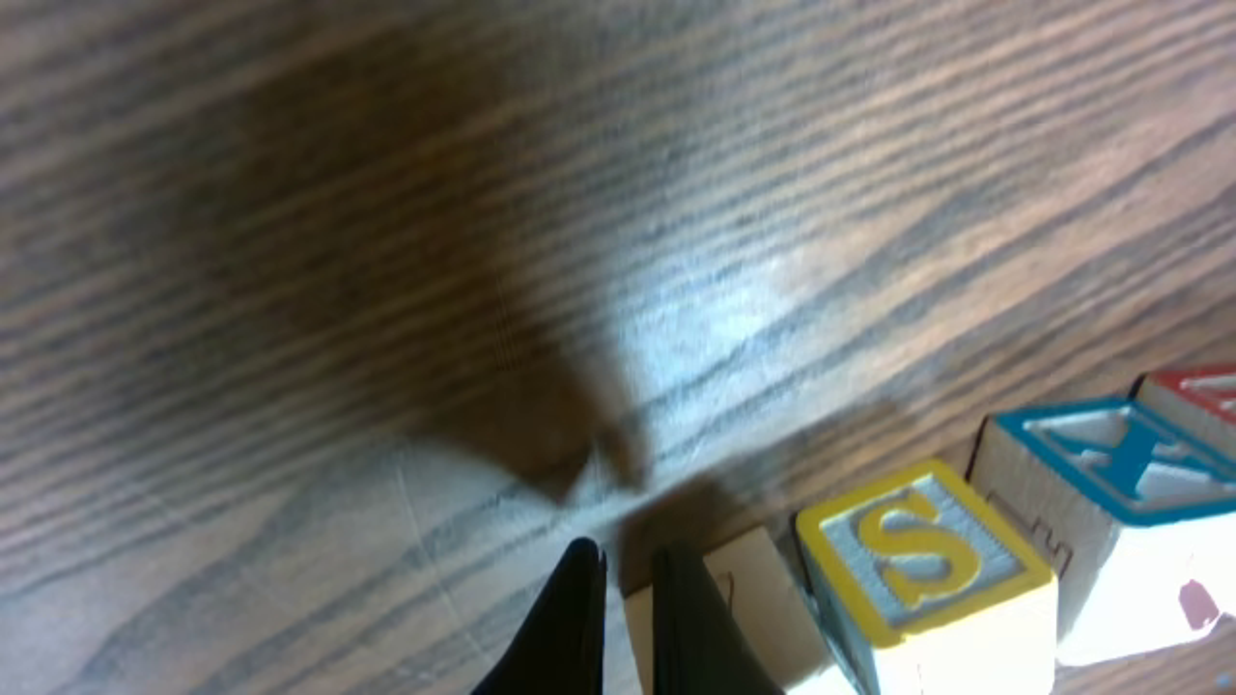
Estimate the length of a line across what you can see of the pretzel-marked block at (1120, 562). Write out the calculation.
Real span ≈ 4.1 cm
Opposite edges: (1088, 402), (1139, 651)
Apparent span = √((1139 - 1088)² + (651 - 402)²) = 254 px
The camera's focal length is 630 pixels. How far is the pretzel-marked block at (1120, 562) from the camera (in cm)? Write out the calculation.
Depth = focal length × real span / apparent span = 630 × 4.1 / 254 = 10.2 cm
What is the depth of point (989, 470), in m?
0.11
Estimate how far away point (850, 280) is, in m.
0.09
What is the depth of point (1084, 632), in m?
0.10
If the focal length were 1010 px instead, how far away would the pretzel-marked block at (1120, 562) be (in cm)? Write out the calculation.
Depth = focal length × real span / apparent span = 1010 × 4.1 / 254 = 16.3 cm
